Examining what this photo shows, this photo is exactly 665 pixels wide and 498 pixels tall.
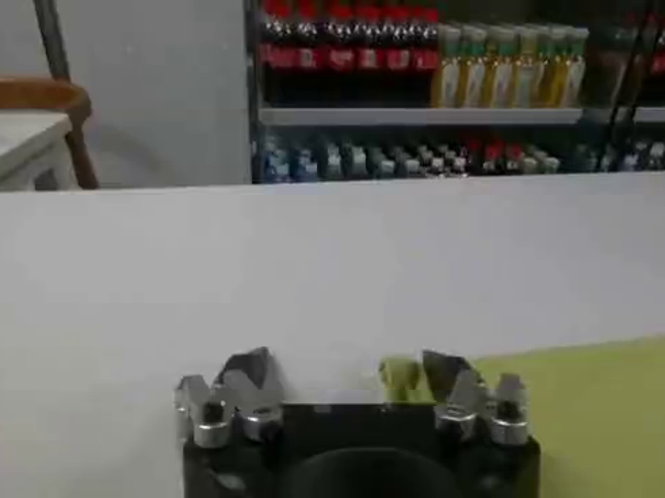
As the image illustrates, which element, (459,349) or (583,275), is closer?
(459,349)

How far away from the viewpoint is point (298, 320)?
0.26m

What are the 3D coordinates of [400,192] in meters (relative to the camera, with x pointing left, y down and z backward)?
(-0.066, -0.055, -0.445)

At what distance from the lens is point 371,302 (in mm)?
278

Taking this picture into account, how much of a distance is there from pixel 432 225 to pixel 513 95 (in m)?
1.02

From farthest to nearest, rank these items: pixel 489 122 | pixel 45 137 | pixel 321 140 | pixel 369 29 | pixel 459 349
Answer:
pixel 321 140
pixel 489 122
pixel 369 29
pixel 45 137
pixel 459 349

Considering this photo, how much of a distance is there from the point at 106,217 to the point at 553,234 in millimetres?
375

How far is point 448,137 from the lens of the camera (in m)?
1.43

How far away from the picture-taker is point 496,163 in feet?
4.22

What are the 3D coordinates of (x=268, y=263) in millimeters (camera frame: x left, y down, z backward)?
(45, 10, -317)

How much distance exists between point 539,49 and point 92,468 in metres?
1.36

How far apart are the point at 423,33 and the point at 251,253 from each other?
100.3 cm

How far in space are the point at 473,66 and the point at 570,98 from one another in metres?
0.31

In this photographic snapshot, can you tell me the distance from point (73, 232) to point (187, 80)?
138.4 cm

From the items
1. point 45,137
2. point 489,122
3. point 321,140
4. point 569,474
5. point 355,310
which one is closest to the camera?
point 569,474

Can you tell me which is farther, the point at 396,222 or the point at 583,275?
the point at 396,222

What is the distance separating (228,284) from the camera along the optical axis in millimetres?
290

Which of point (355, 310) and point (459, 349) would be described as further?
point (355, 310)

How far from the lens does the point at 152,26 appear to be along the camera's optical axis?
58.15 inches

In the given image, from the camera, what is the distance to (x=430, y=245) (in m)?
0.35

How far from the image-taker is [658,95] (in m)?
1.32

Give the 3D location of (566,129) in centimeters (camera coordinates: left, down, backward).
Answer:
(-69.1, -35.4, -133.7)

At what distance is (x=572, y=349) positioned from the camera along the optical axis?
0.800 ft
